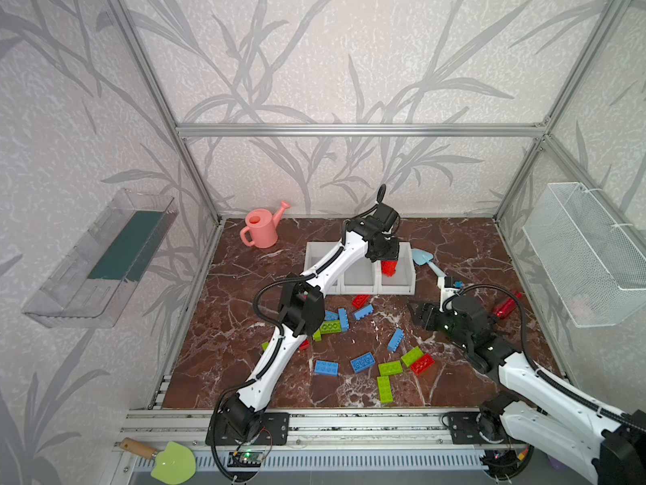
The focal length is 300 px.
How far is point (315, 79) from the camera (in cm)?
86.5
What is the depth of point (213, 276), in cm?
105.4
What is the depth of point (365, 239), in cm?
70.8
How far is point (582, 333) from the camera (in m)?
0.851
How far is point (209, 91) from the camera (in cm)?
88.3
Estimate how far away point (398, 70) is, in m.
0.851
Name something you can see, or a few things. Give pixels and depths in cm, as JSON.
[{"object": "blue lego", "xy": [369, 309], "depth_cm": 93.6}, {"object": "red lego near bin", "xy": [359, 301], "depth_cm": 96.0}, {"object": "blue lego", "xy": [321, 367], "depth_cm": 83.5}, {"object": "blue lego right tilted", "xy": [398, 335], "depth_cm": 88.1}, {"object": "blue lego upright", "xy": [342, 314], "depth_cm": 92.3}, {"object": "circuit board with led", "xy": [236, 459], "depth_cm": 72.4}]
